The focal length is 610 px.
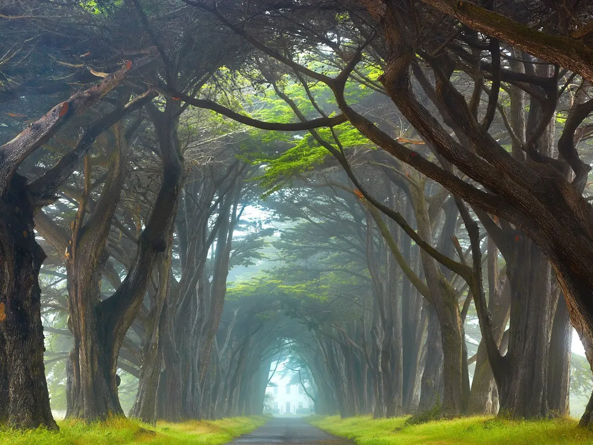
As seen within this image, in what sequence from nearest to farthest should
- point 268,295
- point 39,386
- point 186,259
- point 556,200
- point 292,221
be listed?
point 556,200
point 39,386
point 186,259
point 292,221
point 268,295

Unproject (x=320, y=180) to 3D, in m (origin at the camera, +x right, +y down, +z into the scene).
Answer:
(0.75, -1.33, 19.49)

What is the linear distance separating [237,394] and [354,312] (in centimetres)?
1347

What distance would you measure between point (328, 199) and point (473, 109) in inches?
532

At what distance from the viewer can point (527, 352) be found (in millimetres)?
9718

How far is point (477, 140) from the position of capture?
7484mm

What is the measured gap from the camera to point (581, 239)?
22.4 feet

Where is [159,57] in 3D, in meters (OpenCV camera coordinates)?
(-2.30, -2.76, 10.17)

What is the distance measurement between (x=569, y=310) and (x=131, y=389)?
34.4 m

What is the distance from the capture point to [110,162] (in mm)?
11694

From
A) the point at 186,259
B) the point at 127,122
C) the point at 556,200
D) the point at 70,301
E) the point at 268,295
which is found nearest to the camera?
the point at 556,200

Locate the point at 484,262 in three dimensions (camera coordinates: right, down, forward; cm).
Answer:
(570, 120, 1856)

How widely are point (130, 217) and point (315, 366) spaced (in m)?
35.9

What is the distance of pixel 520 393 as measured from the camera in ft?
31.5

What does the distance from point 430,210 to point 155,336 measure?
282 inches

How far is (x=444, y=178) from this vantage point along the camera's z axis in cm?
740

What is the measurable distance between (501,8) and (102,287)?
21.0 m

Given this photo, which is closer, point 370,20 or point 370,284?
point 370,20

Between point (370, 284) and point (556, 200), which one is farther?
point (370, 284)

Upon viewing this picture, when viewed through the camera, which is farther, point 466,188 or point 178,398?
point 178,398

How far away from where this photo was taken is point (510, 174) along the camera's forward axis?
7.07m

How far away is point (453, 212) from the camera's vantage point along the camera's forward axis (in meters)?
16.4

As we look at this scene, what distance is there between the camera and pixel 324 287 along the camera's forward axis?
85.5ft
